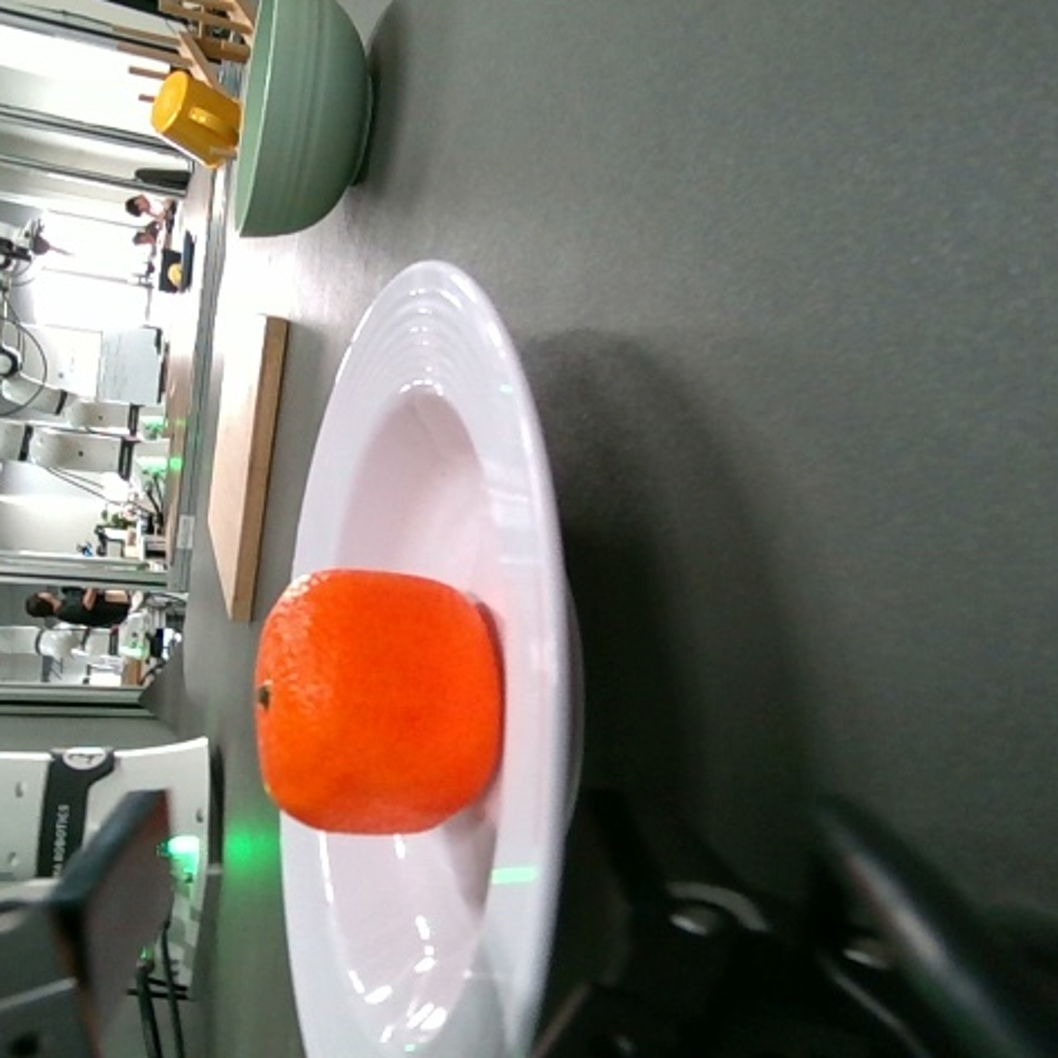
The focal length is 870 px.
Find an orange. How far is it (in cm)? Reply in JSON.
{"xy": [376, 665], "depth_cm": 19.0}
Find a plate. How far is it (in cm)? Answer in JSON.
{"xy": [421, 933], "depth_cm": 21.7}
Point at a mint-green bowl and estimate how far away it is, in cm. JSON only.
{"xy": [307, 79], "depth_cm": 39.7}
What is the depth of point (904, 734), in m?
0.111
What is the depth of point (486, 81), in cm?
28.4
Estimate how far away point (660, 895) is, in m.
0.117
